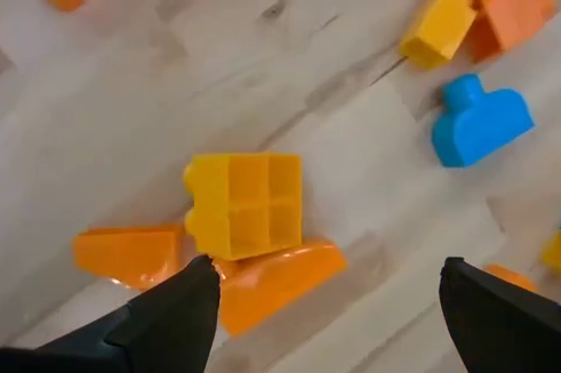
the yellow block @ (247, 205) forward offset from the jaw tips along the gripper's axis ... 11.7 cm.
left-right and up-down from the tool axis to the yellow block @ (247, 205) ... Left: 4.2 cm / down: 2.0 cm.
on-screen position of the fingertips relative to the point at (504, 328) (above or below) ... Above.
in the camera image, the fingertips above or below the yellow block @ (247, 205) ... Below.
